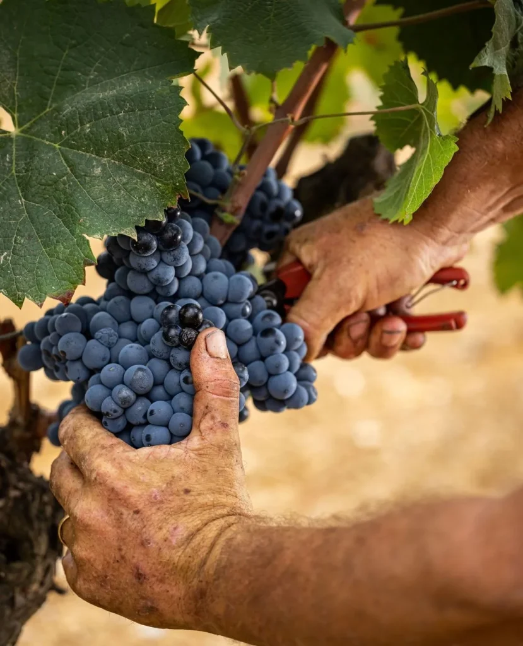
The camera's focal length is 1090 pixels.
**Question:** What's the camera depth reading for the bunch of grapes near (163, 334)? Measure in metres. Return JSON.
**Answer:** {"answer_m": 0.571}

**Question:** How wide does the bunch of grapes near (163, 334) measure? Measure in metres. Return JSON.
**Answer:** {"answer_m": 0.151}

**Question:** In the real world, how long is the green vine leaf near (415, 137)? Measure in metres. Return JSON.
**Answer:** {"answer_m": 0.091}

